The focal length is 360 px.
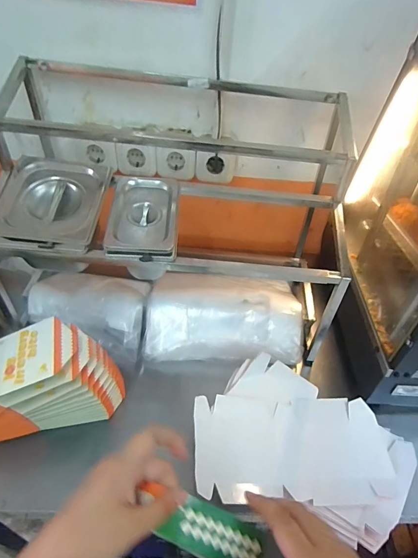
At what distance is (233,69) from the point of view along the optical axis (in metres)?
0.722

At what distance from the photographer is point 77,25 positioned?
71.1 centimetres

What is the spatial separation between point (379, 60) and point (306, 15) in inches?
6.16

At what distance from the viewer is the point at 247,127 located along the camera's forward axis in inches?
31.17

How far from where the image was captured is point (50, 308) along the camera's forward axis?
0.709 m

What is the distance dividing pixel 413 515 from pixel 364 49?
86.6cm

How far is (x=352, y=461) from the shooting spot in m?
0.537

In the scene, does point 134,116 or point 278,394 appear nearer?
point 278,394

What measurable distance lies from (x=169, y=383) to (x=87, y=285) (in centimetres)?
33.3

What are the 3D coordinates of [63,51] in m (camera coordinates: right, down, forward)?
(-0.264, -0.406, 0.737)

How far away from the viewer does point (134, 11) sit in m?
0.691

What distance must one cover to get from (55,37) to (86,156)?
194mm

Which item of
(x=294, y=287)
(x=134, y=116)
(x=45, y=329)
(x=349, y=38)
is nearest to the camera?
(x=45, y=329)

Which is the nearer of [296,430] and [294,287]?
[296,430]

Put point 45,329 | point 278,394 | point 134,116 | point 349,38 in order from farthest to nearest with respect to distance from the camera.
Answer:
point 134,116, point 349,38, point 278,394, point 45,329

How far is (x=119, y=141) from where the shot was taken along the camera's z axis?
764mm

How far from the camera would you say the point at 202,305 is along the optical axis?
2.361 feet

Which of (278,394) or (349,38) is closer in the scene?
(278,394)

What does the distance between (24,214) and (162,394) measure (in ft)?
1.681

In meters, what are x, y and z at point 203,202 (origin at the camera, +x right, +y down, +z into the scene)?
(-0.009, -0.171, 0.895)

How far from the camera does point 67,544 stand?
0.228 m

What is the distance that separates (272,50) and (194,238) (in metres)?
0.423

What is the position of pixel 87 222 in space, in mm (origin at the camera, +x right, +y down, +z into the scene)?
(-195, -83, 612)
